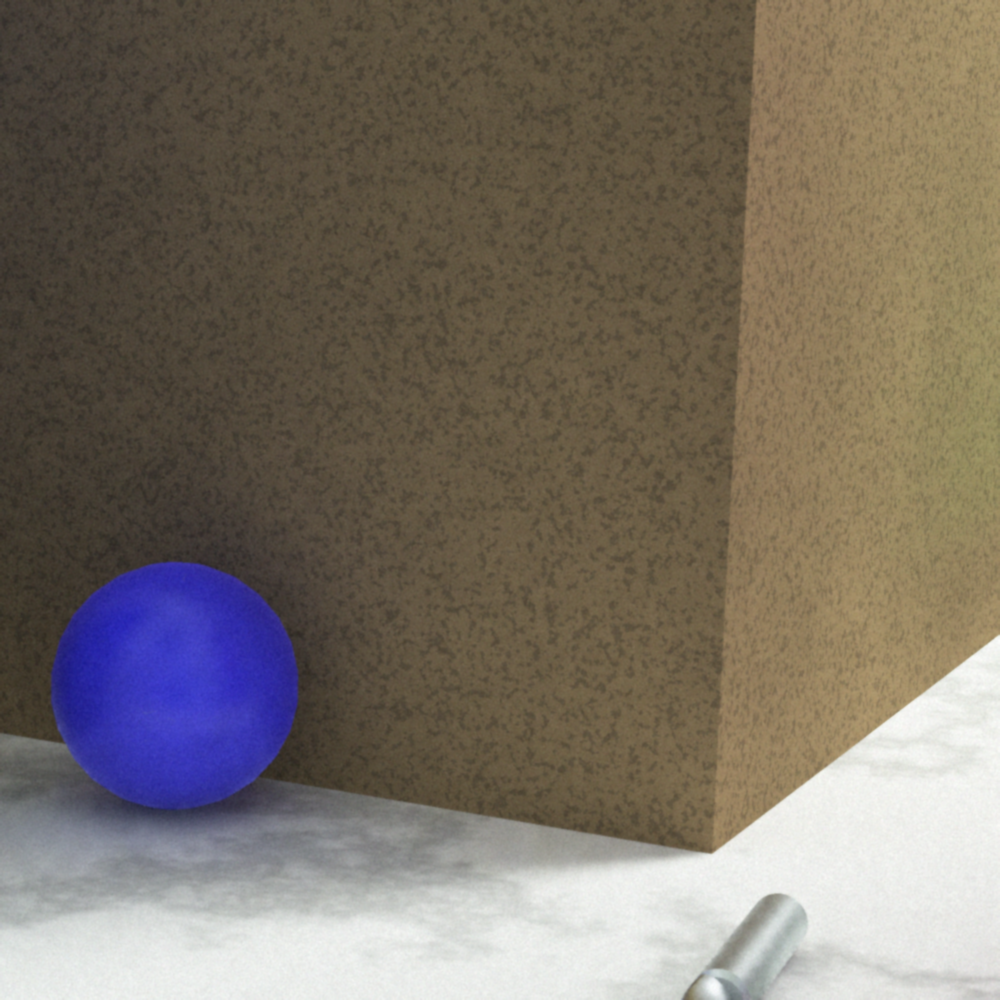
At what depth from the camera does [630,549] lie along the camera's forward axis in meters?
0.47

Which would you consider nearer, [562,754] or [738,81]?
[738,81]

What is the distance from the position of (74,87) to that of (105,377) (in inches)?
2.07

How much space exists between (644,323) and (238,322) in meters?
0.08

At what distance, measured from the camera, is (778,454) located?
1.564 ft

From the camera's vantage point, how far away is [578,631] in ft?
1.55

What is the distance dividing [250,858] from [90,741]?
0.04 m

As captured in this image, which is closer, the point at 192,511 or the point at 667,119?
the point at 667,119

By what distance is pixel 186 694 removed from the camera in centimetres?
46.0

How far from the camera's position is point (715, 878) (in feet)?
1.49

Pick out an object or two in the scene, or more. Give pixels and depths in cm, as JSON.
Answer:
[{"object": "ball", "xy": [174, 685], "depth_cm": 46.0}]

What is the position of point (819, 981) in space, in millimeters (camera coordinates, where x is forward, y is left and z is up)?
(409, -47, -71)

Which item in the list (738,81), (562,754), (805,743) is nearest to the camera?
(738,81)

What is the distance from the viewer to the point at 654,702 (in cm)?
46.8

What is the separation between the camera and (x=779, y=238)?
18.29 inches

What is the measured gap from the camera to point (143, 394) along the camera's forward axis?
501mm

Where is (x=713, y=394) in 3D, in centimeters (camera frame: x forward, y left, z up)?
(45.5, -3.5, 1.7)

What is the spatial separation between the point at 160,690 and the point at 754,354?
11.4 centimetres
